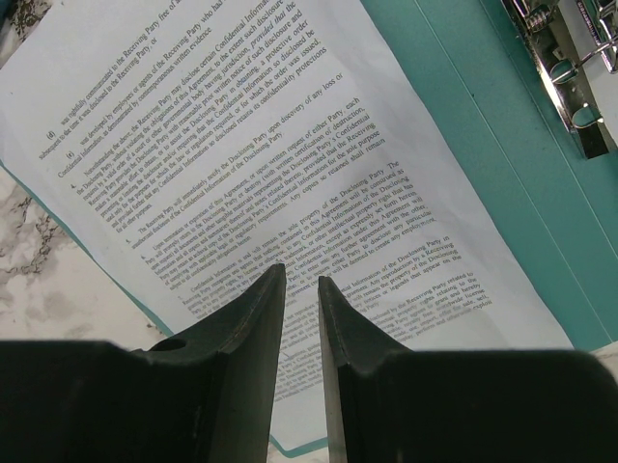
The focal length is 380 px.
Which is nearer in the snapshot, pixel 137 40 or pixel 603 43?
pixel 603 43

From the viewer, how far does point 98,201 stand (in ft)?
0.730

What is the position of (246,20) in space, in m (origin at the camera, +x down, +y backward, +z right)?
(-0.097, -0.168, -0.029)

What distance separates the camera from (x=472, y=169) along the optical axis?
0.591ft

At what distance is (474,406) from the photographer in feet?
0.101

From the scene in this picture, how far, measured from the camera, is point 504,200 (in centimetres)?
18.3

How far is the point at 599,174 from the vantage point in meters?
0.171

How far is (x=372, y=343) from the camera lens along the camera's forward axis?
3.22 inches

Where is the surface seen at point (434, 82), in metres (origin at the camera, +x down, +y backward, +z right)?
(-0.069, -0.168, 0.055)

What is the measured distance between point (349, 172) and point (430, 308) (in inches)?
3.59

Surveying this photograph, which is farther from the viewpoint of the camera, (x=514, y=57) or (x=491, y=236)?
(x=491, y=236)

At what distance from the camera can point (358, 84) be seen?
0.171m

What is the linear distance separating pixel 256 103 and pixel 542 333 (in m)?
0.197

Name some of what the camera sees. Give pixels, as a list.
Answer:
- silver metal ring clip [570,68]

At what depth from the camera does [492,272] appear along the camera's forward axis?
0.650 feet

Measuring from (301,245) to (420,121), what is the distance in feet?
0.292

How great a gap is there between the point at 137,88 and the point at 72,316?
0.175 meters

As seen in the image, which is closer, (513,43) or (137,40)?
(513,43)
